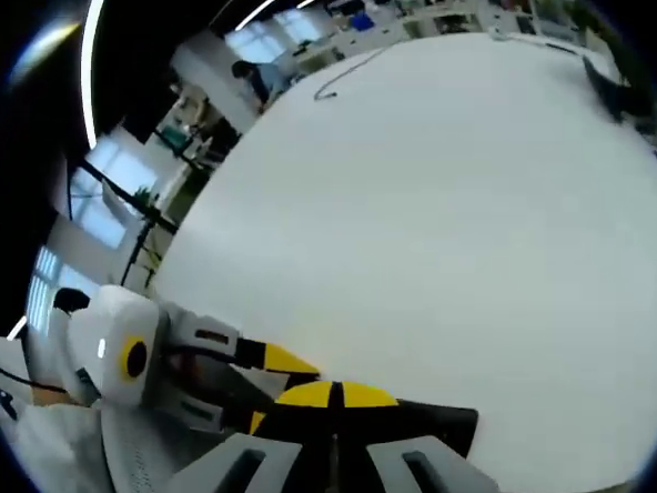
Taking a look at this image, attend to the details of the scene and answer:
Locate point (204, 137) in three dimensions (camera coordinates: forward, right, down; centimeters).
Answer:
(193.6, -122.9, -111.9)

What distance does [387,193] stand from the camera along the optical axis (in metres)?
0.239

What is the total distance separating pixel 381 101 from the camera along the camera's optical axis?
37.6cm

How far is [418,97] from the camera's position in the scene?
32.1cm

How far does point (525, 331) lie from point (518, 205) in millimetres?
107

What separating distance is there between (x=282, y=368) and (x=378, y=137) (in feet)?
1.015

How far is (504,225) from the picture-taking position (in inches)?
5.98

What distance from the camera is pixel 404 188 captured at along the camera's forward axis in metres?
0.231

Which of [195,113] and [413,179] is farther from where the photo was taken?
[195,113]

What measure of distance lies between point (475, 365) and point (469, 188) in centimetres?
15.5

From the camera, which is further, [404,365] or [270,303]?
[270,303]

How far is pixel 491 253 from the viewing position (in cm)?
14.9

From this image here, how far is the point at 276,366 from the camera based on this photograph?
150mm

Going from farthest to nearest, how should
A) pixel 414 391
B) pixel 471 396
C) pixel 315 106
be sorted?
1. pixel 315 106
2. pixel 414 391
3. pixel 471 396

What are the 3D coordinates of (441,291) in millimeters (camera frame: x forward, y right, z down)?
(158, 84, 32)

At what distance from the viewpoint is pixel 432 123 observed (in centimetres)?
26.4

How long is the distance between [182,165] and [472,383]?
8.007ft
